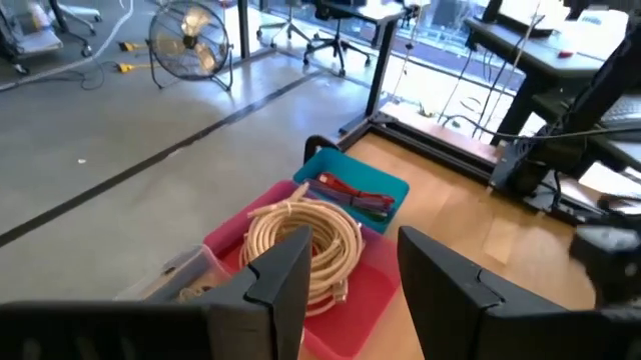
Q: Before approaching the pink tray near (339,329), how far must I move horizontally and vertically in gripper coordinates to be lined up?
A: You'd move 1.0 cm to the right and 28.5 cm down.
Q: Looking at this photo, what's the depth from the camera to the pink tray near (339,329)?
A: Looks like 44.4 cm.
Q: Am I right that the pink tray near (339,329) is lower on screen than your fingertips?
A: Yes.
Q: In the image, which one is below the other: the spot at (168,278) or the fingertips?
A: The spot at (168,278) appears below the fingertips in the image.
